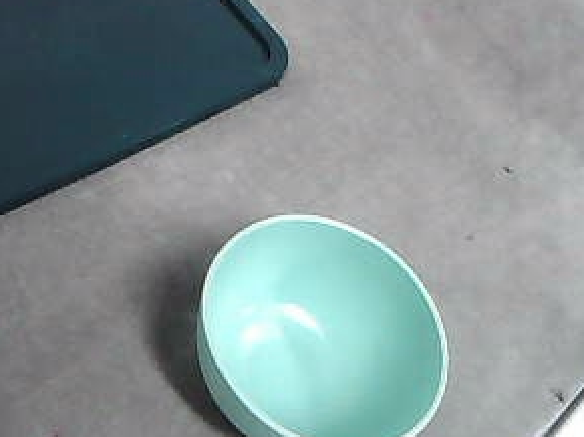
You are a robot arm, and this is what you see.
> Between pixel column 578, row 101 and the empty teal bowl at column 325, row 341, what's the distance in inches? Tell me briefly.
Around 12.8 inches.
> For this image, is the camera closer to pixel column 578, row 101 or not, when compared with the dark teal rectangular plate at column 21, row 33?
no
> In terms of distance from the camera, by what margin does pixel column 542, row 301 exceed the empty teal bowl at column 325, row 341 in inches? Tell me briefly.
3.4 inches behind.
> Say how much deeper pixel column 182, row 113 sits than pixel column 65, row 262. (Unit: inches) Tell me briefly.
My estimate is 3.0 inches.
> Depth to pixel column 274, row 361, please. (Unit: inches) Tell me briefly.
Roughly 17.6 inches from the viewpoint.
